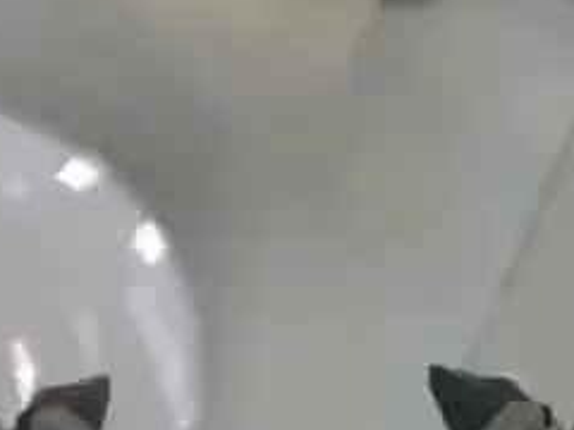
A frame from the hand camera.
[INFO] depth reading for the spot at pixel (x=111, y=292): 43.2 cm
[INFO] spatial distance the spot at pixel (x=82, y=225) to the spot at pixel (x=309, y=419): 20.1 cm
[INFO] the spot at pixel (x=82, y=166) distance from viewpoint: 40.6 cm
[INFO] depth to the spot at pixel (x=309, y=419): 51.5 cm
